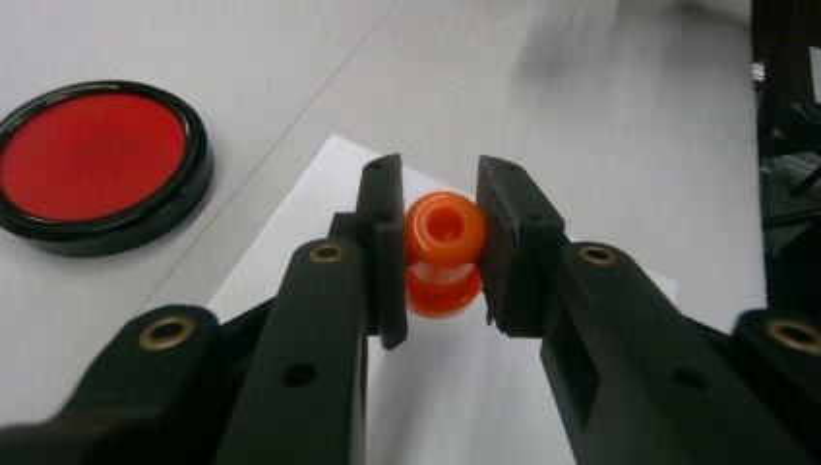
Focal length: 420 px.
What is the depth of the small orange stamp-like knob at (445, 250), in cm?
10.2
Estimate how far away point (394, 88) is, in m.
0.193
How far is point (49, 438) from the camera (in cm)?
3.6
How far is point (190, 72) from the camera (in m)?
0.181
